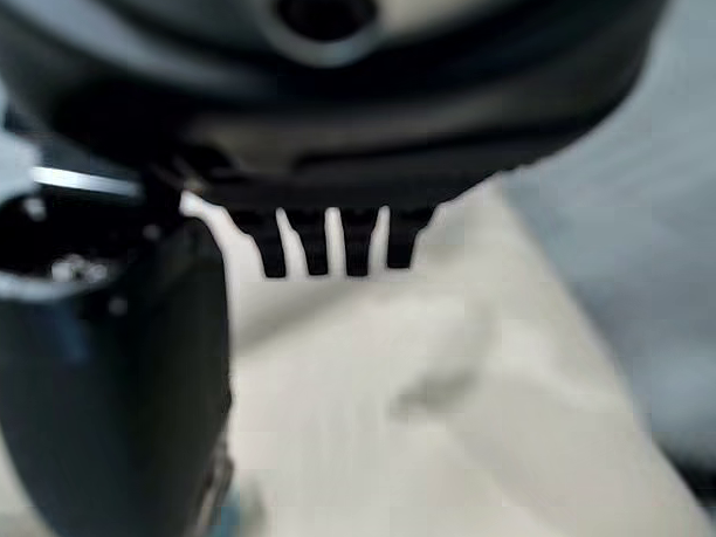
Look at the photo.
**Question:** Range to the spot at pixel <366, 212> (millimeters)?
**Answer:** Somewhere near 96 mm.

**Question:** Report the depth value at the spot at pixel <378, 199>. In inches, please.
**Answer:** Its depth is about 2.8 in.

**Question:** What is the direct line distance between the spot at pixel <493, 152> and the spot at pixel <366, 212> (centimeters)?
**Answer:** Looks like 4.2 cm.

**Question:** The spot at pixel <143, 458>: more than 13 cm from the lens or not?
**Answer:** no

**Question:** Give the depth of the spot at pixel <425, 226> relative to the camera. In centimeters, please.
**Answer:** Roughly 10.5 cm.

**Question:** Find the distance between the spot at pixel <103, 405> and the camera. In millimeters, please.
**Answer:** Roughly 52 mm.

